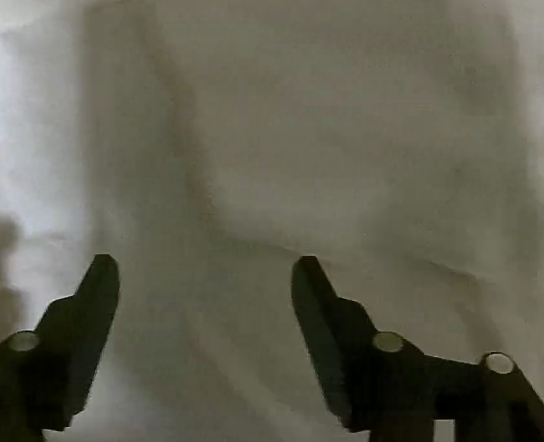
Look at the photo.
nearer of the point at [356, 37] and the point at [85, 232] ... the point at [356, 37]
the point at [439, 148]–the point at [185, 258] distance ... 12.7 centimetres
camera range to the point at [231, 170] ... 17.7 centimetres
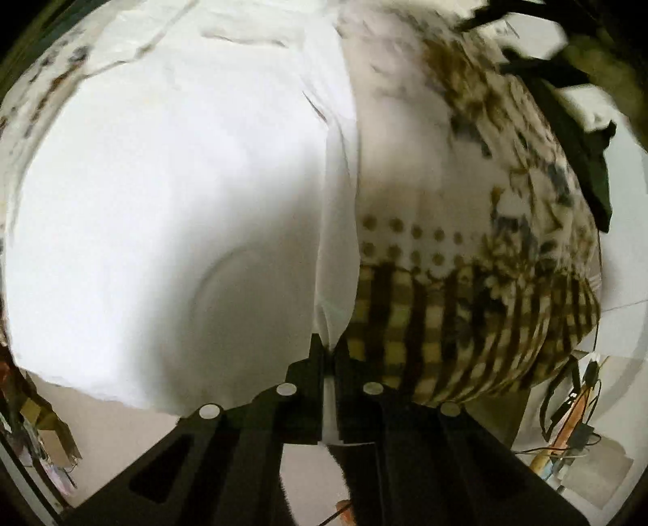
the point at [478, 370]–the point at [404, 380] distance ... 7.9 centimetres
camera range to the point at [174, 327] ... 16.3 centimetres
